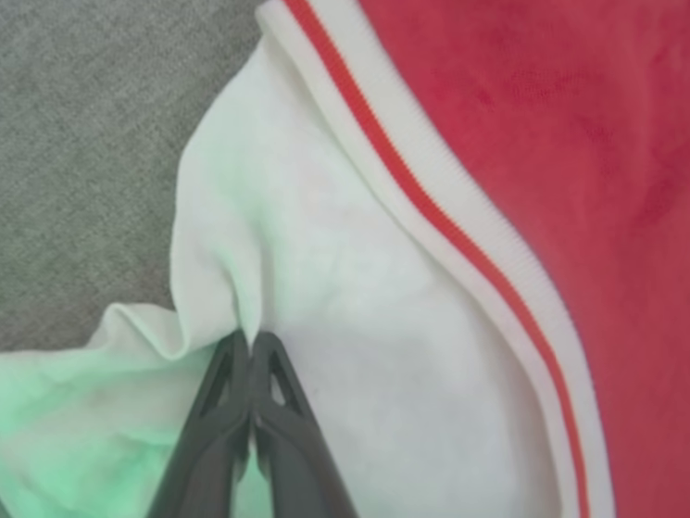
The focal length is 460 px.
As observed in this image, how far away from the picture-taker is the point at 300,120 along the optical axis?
113 mm

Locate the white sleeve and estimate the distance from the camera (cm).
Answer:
(315, 301), 11.0 cm

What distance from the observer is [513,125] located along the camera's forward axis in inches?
5.05

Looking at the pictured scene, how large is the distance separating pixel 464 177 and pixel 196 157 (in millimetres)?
67

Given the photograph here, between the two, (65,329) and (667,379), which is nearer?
(65,329)

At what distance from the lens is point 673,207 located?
137 millimetres

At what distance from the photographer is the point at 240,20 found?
0.382ft

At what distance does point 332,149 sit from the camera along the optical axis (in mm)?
115

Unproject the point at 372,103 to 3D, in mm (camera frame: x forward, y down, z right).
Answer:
(115, -38, 6)

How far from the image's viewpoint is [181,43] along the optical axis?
0.368ft

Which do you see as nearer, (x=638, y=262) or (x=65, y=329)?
(x=65, y=329)

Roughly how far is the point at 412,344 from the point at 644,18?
10.8 cm

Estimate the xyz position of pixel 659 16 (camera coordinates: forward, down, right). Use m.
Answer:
(0.136, -0.065, 0.084)

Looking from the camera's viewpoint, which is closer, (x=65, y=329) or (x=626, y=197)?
(x=65, y=329)

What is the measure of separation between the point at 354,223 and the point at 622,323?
0.077 m

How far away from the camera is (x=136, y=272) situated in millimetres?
105

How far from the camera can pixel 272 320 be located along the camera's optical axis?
0.105 metres

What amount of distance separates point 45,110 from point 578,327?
5.77 inches
